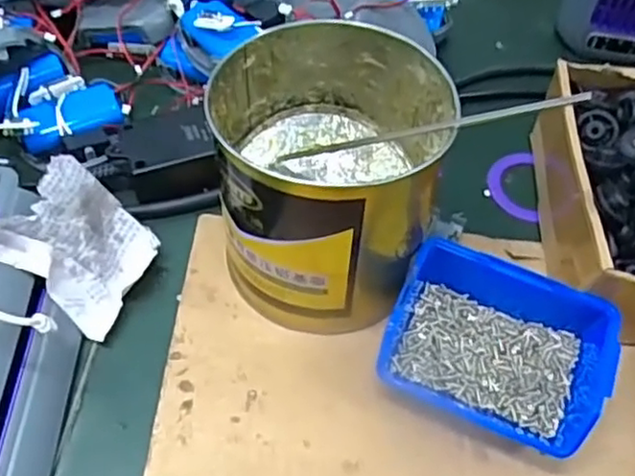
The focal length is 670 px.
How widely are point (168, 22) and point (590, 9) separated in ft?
1.041

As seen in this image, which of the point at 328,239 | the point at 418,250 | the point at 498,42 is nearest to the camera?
the point at 328,239

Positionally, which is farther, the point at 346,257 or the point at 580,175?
the point at 580,175

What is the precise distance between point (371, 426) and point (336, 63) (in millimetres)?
201

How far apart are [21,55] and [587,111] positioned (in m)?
0.354

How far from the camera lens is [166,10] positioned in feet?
1.614

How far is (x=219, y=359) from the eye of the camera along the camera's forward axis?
0.372 m

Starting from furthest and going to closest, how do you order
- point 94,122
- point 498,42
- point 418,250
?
point 498,42 > point 94,122 > point 418,250

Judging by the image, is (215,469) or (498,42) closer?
(215,469)

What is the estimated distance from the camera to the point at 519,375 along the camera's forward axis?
1.181 feet

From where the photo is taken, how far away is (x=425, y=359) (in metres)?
0.361

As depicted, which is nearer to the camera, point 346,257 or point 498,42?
point 346,257

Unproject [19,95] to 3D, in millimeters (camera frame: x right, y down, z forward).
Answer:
(-197, -94, 443)

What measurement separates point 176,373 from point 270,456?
0.069m

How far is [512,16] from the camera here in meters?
0.573

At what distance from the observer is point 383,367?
346 millimetres

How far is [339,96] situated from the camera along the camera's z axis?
15.71 inches

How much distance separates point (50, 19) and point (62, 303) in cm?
22.9

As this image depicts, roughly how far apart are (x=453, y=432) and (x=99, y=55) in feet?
1.227

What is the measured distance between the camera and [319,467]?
1.121 ft

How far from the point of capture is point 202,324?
1.260 feet

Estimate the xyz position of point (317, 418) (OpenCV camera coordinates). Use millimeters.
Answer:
(0, 96, 354)

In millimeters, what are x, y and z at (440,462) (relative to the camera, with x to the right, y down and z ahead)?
(64, 116, 346)
